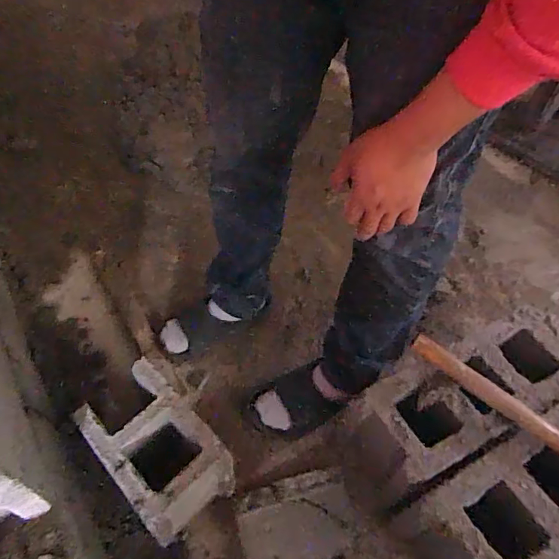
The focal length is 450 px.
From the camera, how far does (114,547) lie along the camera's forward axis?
2.406 feet

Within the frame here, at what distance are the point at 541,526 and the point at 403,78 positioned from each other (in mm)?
602

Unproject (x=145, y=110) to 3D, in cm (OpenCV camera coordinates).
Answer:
(-43.6, -54.9, 134.0)

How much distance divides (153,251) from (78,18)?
0.924m

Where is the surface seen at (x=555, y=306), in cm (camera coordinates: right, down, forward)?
(62.6, 5.1, 115.3)

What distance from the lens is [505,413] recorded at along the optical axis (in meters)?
0.751

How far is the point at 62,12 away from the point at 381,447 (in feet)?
5.148

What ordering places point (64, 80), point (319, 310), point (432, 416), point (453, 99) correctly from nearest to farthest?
1. point (453, 99)
2. point (432, 416)
3. point (319, 310)
4. point (64, 80)

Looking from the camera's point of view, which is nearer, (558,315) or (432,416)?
(432,416)

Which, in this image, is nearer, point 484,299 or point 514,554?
point 514,554

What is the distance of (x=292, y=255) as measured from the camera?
114.2 centimetres

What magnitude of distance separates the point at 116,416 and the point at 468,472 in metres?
0.604

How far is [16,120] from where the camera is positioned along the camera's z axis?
120.2 centimetres

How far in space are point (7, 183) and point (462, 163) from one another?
113.7cm

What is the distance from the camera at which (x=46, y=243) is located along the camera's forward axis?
110.5cm

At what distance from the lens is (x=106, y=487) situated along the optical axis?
2.542 ft

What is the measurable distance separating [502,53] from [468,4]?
11.0 centimetres

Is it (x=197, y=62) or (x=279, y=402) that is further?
(x=197, y=62)

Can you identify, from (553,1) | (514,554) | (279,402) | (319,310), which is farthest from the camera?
(319,310)

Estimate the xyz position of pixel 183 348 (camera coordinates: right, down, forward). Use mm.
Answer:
(-208, 137, 925)

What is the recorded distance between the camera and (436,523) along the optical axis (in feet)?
2.205

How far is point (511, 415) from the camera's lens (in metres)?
0.748

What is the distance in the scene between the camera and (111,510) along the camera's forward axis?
2.497 feet
